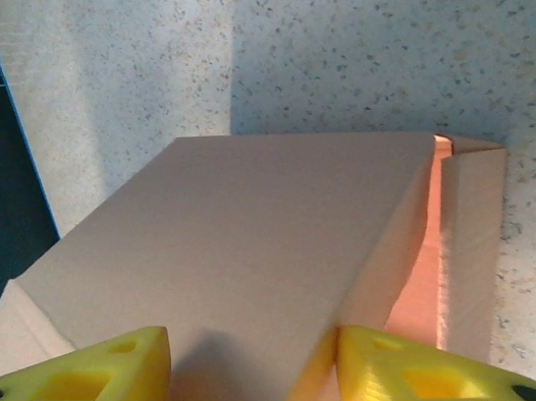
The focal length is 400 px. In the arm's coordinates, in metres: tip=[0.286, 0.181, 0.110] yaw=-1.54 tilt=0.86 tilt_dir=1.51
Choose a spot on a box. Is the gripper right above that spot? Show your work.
Box: at (256, 236)
Going straight down, the gripper lands at: (253, 346)
Gap right in the picture ≈ -0.028 m
Gap up in the picture ≈ 0.009 m
Picture right, in the arm's axes = (cos(yaw), sin(yaw)) = (cos(-1.54), sin(-1.54)) = (0.031, -1.000)
Picture up, in the arm's axes = (-sin(yaw), cos(yaw)) = (1.000, 0.031)
Move = gap right · picture right + gap up · picture up = -0.028 · (0.031, -1.000) + 0.009 · (1.000, 0.031) = (0.008, 0.028) m
Goal = tip + move = (0.286, 0.181) + (0.008, 0.028) = (0.294, 0.209) m
Distance to move = √(0.008² + 0.028²) = 0.029 m
Lined up (within 0.02 m)? 0.029 ≥ 0.02, so no
